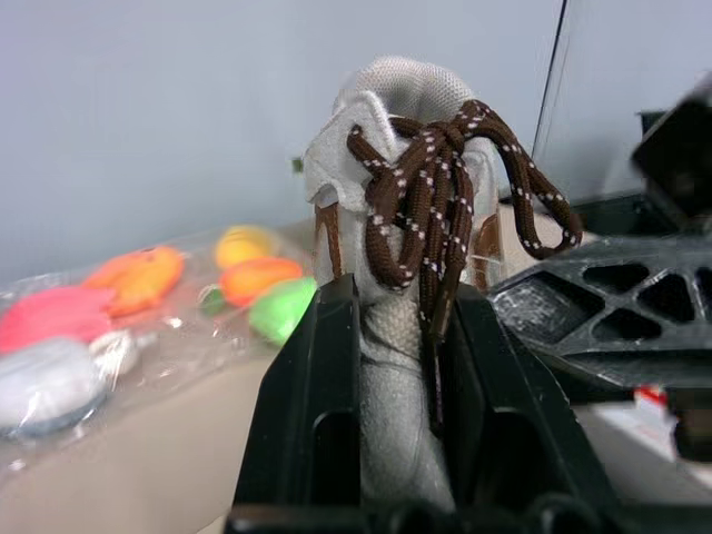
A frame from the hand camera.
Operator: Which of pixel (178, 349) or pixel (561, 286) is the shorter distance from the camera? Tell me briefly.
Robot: Pixel (561, 286), it seems.
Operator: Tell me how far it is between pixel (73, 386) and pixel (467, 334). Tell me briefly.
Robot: 348 mm or so.
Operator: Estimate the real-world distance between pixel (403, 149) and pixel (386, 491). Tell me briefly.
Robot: Close to 64 mm.
